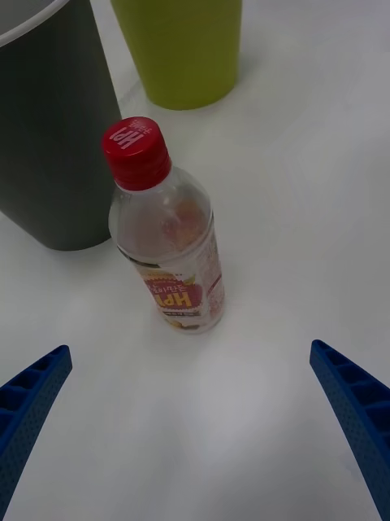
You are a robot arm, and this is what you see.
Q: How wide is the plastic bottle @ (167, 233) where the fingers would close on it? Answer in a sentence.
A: A grasp on the plastic bottle @ (167, 233) requires a jaw opening of about 6.4 cm.
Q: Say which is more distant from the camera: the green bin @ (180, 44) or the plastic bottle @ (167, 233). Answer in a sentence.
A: Between the plastic bottle @ (167, 233) and the green bin @ (180, 44), the one that lies farther from the camera is the green bin.
